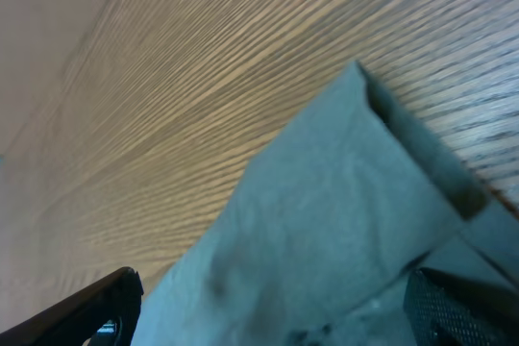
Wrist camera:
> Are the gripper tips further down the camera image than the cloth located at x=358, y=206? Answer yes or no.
Yes.
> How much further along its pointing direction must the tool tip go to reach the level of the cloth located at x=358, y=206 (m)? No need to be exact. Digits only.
0.02
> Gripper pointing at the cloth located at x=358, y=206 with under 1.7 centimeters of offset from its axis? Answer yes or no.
No.
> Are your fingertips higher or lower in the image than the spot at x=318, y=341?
Higher.
